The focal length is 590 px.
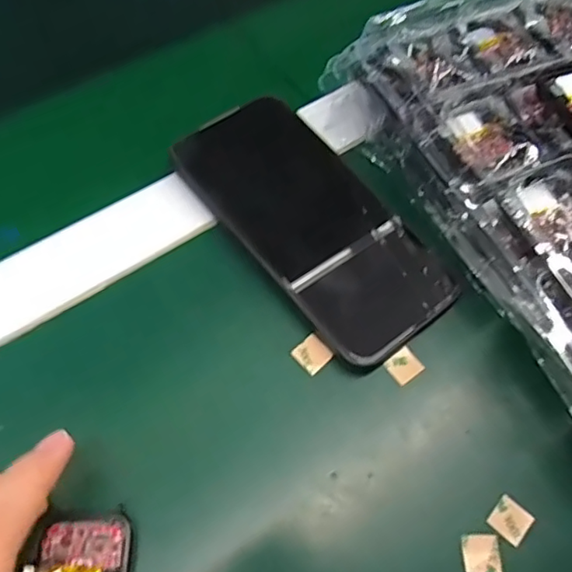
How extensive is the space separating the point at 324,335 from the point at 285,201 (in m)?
0.078

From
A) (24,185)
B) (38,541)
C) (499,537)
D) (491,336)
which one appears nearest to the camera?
(38,541)

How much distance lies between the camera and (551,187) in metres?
0.285

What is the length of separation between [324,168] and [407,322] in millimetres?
100

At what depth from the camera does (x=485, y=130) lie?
0.302 m

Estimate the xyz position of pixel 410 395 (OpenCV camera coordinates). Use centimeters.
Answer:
(5.9, 5.2, 28.0)

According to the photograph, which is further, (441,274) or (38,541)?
(441,274)

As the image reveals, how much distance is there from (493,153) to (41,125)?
1.659 metres

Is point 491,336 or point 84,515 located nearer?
point 84,515

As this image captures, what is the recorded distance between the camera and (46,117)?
1688 mm

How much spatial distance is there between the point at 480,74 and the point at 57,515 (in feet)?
0.969

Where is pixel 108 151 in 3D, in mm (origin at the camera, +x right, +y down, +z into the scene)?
(-512, -389, 1695)

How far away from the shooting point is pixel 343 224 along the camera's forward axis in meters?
0.312

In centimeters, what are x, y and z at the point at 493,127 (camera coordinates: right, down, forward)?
(10.7, -8.2, 30.3)

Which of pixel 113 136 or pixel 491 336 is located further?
pixel 113 136

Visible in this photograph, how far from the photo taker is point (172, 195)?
1.043ft

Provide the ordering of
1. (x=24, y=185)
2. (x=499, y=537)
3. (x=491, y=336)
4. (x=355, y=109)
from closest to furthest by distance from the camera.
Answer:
(x=499, y=537)
(x=491, y=336)
(x=355, y=109)
(x=24, y=185)

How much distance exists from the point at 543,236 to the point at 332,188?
11.2 centimetres

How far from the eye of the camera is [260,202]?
313 millimetres

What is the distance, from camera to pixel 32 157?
1.658 m

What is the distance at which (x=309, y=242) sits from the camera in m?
0.307

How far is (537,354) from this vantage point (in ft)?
0.877
